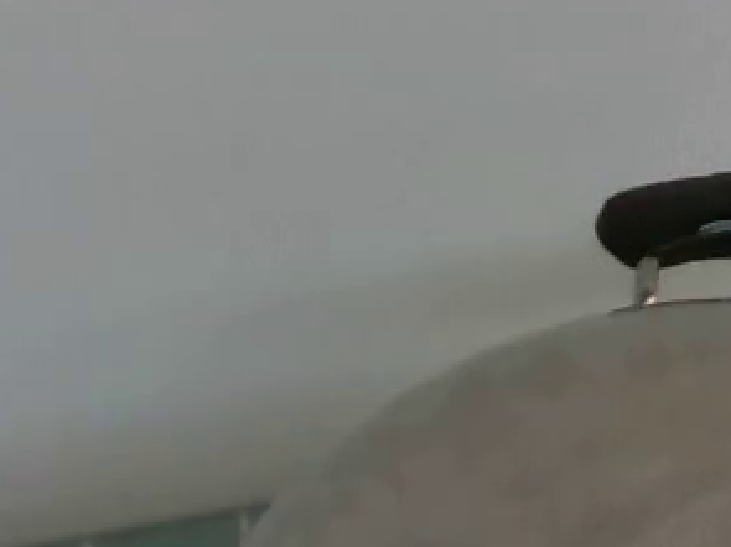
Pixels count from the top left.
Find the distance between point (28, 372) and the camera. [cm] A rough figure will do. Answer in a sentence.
The range from the camera to point (28, 372) is 45 cm.
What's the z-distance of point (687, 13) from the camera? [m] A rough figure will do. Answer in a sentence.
The camera sees point (687, 13) at a depth of 0.41 m.
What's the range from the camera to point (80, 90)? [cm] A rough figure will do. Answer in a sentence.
The depth of point (80, 90) is 39 cm.
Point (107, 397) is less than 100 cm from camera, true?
yes
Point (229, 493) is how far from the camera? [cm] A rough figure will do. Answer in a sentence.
In camera coordinates, point (229, 493) has a depth of 50 cm.
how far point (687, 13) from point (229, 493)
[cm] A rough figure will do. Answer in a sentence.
A straight line from point (687, 13) to point (229, 493) would be 21 cm long.
